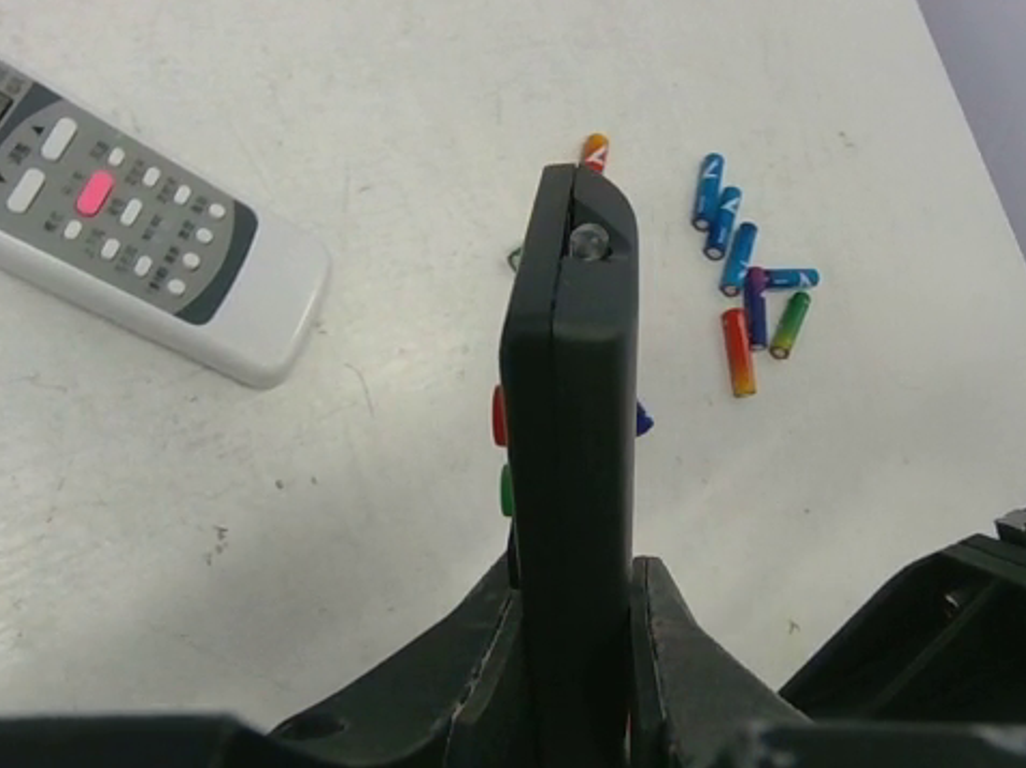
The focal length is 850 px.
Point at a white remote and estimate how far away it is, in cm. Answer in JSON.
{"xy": [44, 188], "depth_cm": 22.7}
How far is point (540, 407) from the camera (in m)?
0.09
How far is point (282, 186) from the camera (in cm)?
28.8
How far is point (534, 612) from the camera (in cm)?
10.3
